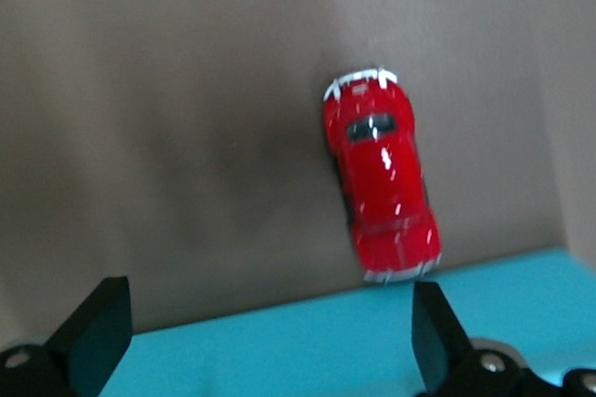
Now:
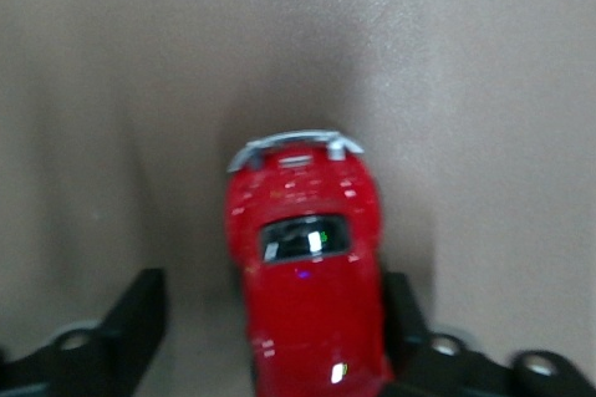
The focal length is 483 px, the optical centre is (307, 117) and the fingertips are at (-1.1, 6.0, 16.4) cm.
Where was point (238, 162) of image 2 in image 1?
[327, 93]
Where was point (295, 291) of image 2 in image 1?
[369, 159]
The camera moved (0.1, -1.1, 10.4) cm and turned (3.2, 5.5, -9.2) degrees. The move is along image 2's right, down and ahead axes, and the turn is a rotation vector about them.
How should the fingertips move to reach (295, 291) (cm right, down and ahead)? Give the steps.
Same point in image 1: (369, 159)
Lens distortion: small
With the camera's turn undone = (369, 159) rotated by (-3.2, -5.5, 9.2) degrees = (313, 192)
Disparity in y = 192 − 291 = -99 px
Pixels from centre = 192 − 117 = 75 px
Depth = (focal length × move down − pixels from centre × move ahead) ÷ disparity = (483 × (-1.1) − 75 × 10.4) ÷ (-99) = (-531.3 − 780) ÷ (-99) = -1311.3 ÷ (-99) = 13.2 cm
Right of the camera = (x − centre x) × depth ÷ focal length = (295 − 307) × 13.2 ÷ 483 = -0.3 cm
Down from the camera = (y − centre y) × depth ÷ focal length = (291 − 117) × 13.2 ÷ 483 = 4.8 cm
Offset = (right, down, depth) − fingertips = (-0.3, 4.8, 13.2) − (-1.1, 6.0, 16.4) = (0.8, -1.2, -3.2) cm
If I closed now, would that point be between the fingertips? maybe
